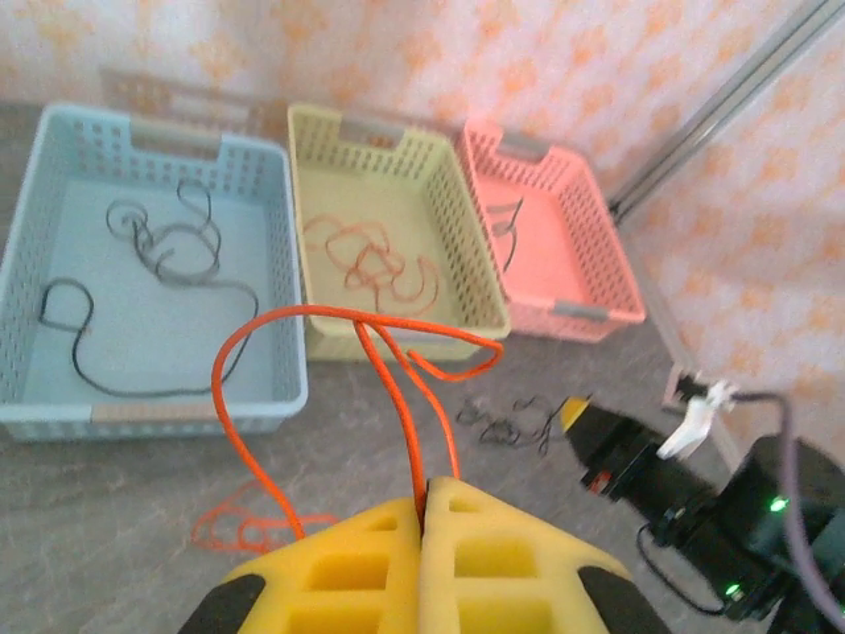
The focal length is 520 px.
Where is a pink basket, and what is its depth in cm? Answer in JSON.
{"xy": [568, 280], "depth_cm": 73.8}
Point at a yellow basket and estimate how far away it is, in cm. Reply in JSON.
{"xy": [379, 178], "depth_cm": 68.2}
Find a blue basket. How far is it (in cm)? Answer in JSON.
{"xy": [153, 337], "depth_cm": 45.8}
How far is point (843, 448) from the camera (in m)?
0.655
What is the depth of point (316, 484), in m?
0.453
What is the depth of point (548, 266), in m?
0.736
